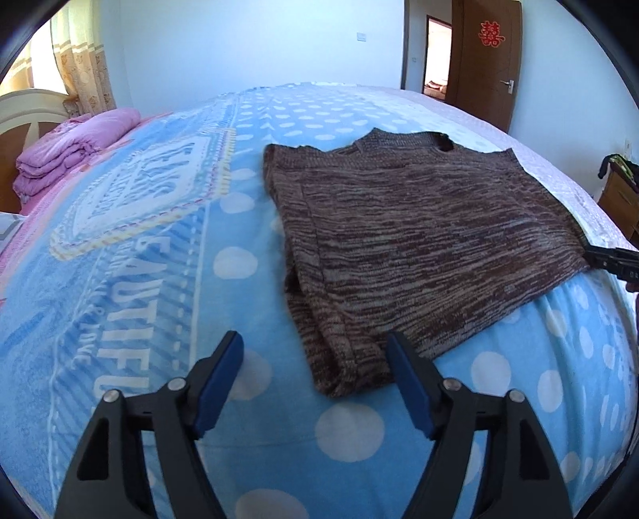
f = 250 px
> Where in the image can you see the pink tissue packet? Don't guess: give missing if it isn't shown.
missing
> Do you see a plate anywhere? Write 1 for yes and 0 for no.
0
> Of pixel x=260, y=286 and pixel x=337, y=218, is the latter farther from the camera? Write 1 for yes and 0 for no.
1
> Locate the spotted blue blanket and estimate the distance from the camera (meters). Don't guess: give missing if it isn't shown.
x=159, y=280, 0.146 m
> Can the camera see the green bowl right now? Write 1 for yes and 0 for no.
0
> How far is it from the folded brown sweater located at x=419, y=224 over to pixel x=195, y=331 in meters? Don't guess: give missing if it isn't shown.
Approximately 0.171 m
